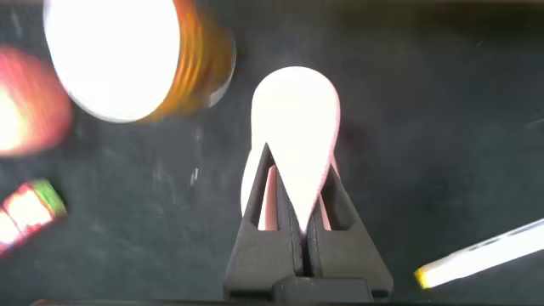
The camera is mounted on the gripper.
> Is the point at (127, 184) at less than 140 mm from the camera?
No
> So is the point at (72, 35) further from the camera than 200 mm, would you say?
No
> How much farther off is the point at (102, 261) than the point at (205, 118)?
45 mm
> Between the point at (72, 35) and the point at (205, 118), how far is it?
103 mm
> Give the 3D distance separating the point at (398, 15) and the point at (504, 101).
94 mm
